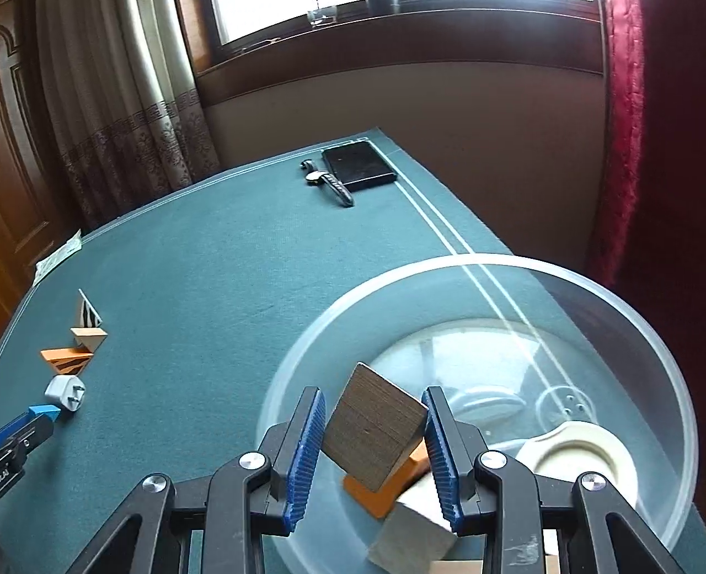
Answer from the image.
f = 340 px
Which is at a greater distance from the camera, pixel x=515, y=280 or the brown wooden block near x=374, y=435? pixel x=515, y=280
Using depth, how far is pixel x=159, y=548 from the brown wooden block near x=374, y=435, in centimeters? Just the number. 7.4
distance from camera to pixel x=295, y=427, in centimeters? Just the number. 9.1
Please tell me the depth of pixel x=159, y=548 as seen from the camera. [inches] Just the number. 1.8
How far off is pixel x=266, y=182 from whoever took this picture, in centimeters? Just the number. 48.3
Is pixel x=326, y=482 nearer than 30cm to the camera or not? Yes
